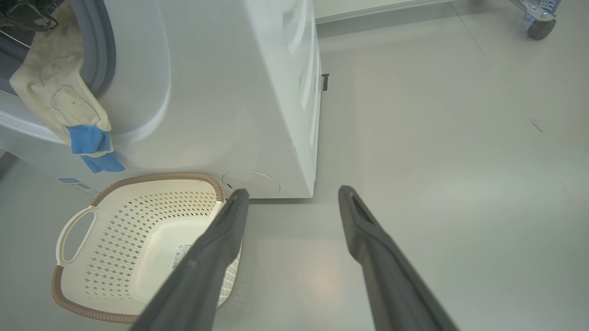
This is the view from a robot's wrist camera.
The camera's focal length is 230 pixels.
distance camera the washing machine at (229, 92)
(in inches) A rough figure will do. 10 in
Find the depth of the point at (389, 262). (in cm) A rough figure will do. 7 cm
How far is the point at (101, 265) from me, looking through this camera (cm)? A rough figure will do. 42 cm
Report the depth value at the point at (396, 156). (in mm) 496 mm
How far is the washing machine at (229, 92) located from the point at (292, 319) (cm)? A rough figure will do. 36 cm
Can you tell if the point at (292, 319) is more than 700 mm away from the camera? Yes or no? no
